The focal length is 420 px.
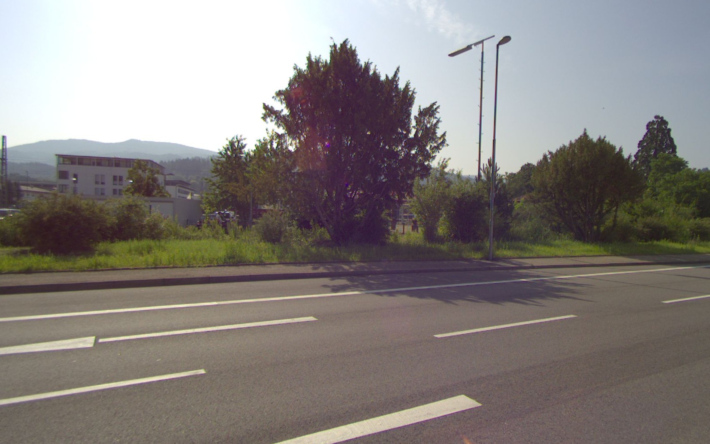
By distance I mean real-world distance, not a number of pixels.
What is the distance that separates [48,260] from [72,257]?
0.54 metres

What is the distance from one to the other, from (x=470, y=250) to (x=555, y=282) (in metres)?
5.75

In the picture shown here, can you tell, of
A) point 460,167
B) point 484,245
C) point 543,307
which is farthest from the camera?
point 460,167

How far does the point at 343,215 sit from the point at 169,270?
7.41 metres

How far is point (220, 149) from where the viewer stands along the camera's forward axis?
34204mm

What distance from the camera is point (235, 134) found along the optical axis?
1372 inches

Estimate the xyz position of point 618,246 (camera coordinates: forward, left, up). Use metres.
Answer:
(20.42, -12.98, -1.16)

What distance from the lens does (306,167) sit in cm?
1597

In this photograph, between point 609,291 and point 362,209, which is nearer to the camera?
point 609,291

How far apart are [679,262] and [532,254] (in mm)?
6151

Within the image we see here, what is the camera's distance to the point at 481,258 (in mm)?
15659

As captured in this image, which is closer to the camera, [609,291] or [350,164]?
[609,291]

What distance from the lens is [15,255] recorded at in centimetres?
1086

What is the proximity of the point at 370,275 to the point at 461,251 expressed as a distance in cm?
569

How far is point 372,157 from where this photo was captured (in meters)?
17.6

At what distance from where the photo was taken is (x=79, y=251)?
12392mm

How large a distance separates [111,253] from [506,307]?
10.2 m

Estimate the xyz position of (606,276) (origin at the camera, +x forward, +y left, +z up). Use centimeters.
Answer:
(1240, -753, -155)

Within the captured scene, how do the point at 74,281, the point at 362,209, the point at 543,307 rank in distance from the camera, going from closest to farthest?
1. the point at 543,307
2. the point at 74,281
3. the point at 362,209

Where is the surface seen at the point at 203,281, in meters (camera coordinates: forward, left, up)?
(10.38, 3.68, -1.39)

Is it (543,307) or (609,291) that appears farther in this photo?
(609,291)

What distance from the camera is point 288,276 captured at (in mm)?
11429

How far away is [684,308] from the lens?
7635 mm
